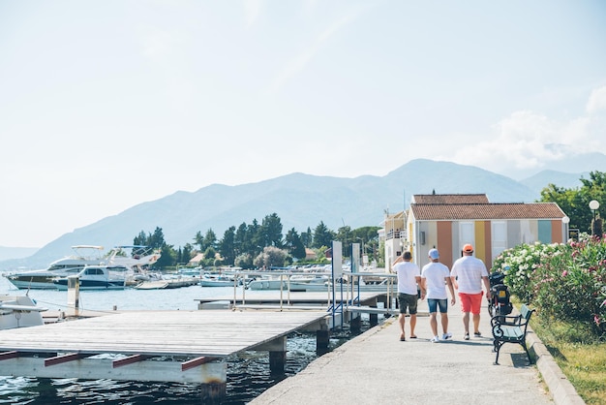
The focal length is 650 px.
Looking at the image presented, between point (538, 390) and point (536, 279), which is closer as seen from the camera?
point (538, 390)

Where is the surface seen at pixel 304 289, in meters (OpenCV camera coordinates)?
(0.11, 6.28, 46.88)

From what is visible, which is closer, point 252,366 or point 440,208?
point 252,366

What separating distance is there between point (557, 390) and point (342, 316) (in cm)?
1215

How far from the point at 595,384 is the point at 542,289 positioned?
7208 millimetres

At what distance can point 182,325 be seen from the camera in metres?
15.1

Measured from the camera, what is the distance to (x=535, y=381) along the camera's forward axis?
923cm

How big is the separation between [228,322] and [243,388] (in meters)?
1.88

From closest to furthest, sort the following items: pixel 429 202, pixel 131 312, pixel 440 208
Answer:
pixel 131 312, pixel 440 208, pixel 429 202

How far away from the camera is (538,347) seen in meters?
11.1

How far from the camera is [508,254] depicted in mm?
29750

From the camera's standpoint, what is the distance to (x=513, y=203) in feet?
207

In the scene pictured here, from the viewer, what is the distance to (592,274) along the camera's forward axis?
42.2ft

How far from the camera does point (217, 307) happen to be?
23.5 meters

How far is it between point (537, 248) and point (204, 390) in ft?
51.5

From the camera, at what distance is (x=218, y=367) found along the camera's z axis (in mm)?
10148

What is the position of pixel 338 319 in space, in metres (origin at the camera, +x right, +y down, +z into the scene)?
(1.07, 3.54, 19.62)

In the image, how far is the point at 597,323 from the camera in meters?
11.7

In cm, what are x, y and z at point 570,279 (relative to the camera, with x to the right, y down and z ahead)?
(566, 163, 1366)

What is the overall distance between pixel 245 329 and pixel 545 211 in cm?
5242

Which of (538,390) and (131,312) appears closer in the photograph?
(538,390)

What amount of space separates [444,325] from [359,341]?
1.87 metres

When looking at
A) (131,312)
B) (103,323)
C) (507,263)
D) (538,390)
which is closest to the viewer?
(538,390)
